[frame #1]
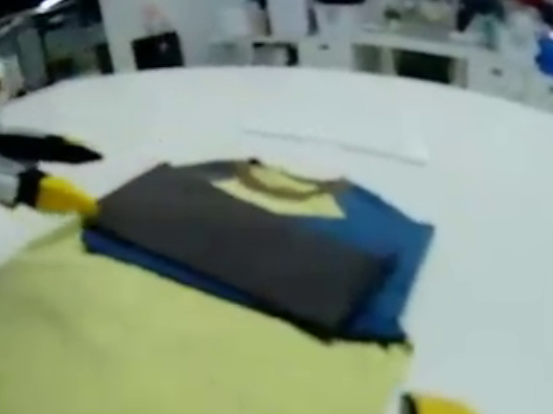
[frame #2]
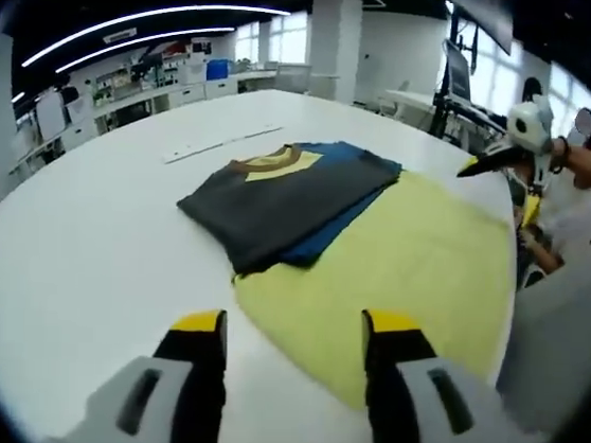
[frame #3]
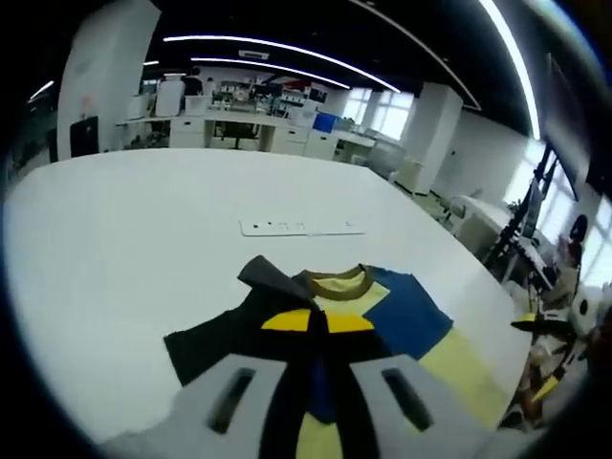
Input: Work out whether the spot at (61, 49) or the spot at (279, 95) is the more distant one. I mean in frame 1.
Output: The spot at (61, 49)
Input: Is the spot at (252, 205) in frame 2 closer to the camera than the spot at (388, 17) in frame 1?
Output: Yes
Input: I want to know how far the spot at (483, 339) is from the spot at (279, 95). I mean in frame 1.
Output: 0.697 meters
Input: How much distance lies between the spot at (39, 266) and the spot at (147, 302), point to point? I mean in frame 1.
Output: 0.134 meters
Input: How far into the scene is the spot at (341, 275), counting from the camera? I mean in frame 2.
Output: 0.204 meters
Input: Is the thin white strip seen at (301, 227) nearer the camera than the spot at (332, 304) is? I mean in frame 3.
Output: No
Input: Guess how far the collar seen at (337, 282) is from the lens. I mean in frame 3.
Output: 0.328 meters
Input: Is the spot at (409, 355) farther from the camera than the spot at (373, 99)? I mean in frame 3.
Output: No
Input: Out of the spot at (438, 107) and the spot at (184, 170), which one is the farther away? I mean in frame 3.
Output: The spot at (438, 107)
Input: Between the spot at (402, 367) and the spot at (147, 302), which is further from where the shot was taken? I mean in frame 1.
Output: The spot at (147, 302)
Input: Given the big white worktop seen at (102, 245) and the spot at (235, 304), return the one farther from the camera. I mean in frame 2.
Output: The big white worktop seen at (102, 245)
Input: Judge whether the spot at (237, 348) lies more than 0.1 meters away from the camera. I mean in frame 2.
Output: Yes
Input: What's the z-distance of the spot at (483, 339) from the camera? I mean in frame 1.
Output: 0.210 meters
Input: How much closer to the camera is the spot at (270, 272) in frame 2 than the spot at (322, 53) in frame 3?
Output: 3.486 meters
